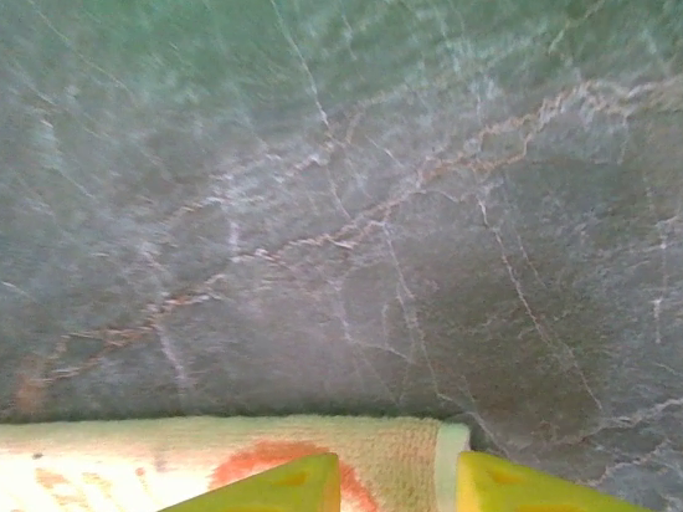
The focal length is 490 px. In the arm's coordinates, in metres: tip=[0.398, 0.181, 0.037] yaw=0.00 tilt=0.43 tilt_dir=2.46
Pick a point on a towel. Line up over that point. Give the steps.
Towel: at (72, 481)
Going straight down, the gripper lands at: (420, 439)
Error right in the picture: about -0.103 m
Error up in the picture: about -0.028 m
Picture right, in the arm's axes = (cos(yaw), sin(yaw)) = (cos(0.00), sin(0.00)) = (1.000, 0.000)
Picture up, in the arm's axes = (-sin(yaw), cos(yaw)) = (0.000, 1.000)
Move = error right * picture right + error up * picture up = -0.103 * (1.000, 0.000) + (-0.028) * (0.000, 1.000) = (-0.103, -0.028) m
Target = tip + move = (0.398, 0.181) + (-0.103, -0.028) = (0.295, 0.153) m
Length of the move = sqrt((-0.103)^2 + (-0.028)^2) = 0.107 m
Already lined up (within 0.02 m)? 0.107 >= 0.02, so no
